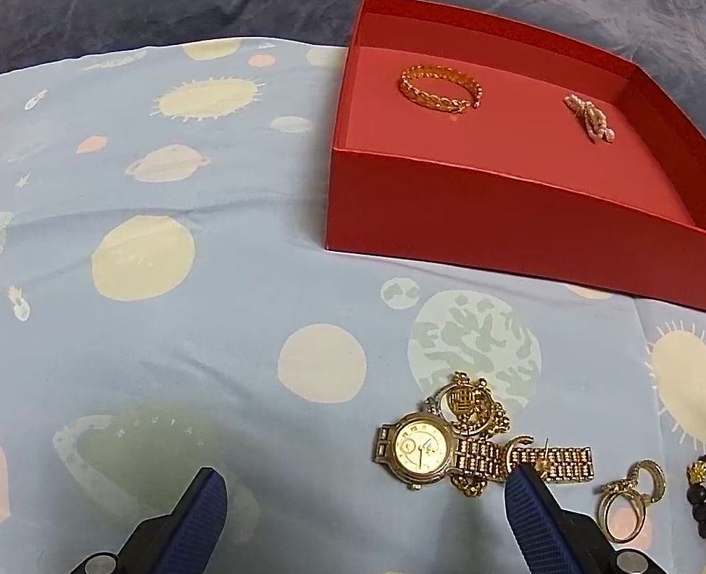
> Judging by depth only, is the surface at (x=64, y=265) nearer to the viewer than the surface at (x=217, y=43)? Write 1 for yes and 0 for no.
1
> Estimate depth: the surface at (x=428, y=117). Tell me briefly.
10.4 inches or so.
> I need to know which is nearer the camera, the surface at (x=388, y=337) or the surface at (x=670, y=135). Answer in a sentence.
It looks like the surface at (x=388, y=337) is nearer.
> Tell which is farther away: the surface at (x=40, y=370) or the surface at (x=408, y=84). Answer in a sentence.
The surface at (x=408, y=84) is the farther one.
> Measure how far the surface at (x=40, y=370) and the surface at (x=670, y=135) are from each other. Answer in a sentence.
That's roughly 15.9 inches.
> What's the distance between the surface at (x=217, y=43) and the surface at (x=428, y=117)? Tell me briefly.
Looks like 7.3 inches.
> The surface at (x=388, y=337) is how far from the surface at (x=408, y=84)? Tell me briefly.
Looks like 7.5 inches.
